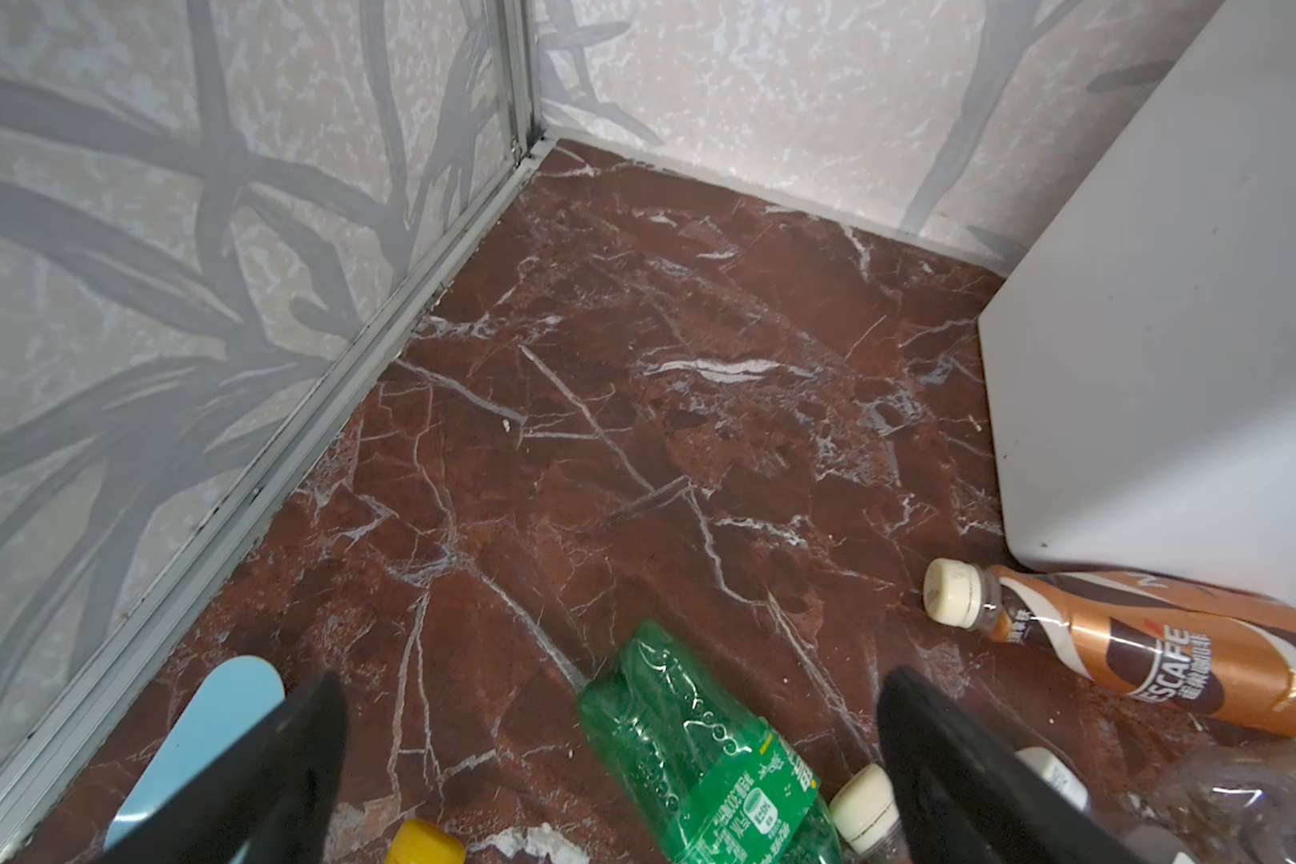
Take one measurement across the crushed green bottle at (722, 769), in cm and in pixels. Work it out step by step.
True size ≈ 6.4 cm
Edge pixels: (654, 833), (769, 727)
Size in pixels = √((769 - 654)² + (833 - 727)²) = 156 px
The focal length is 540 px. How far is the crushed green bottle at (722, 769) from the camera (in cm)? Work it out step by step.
Distance = focal length × true size / size in pixels = 540 × 6.4 / 156 = 22.2 cm
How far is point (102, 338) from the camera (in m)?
0.279
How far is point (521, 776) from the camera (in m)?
0.264
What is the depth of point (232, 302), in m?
0.340
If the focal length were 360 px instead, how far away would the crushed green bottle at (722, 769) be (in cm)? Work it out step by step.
Distance = focal length × true size / size in pixels = 360 × 6.4 / 156 = 14.8 cm
